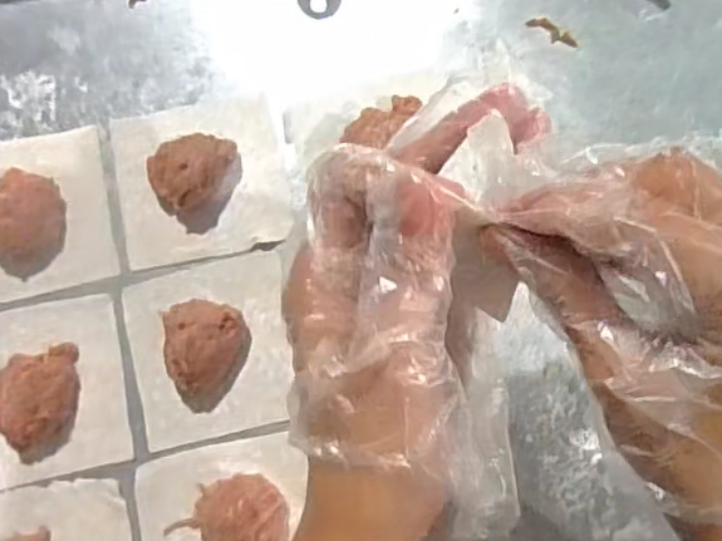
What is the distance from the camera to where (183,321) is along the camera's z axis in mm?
336

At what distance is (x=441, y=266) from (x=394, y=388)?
0.04 metres

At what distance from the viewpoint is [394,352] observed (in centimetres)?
20.0

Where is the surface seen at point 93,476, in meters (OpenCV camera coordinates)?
(-0.120, 0.095, 0.347)

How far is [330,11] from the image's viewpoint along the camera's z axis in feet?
1.23

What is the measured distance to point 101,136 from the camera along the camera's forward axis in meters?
0.38

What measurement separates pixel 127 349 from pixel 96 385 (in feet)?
0.07

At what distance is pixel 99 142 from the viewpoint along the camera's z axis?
377 mm

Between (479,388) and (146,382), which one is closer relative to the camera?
(479,388)

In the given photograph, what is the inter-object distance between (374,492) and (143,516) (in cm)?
17.2

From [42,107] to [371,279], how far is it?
0.25 m

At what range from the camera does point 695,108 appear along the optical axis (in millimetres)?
347

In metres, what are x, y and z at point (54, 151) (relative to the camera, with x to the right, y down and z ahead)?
(-0.148, -0.058, 0.378)

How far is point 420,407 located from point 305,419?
3.5 cm

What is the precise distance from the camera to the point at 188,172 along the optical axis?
34.5 centimetres

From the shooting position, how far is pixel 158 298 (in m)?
0.36

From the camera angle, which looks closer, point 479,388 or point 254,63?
point 479,388

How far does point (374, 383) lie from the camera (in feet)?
0.67

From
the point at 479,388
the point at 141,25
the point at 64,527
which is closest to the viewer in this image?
the point at 479,388

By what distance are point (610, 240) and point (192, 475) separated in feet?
0.78

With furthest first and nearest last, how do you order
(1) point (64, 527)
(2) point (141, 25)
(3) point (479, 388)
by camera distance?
(2) point (141, 25) > (1) point (64, 527) > (3) point (479, 388)

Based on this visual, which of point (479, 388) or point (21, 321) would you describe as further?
point (21, 321)

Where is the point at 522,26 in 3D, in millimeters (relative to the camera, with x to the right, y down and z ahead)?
(84, -124, 365)
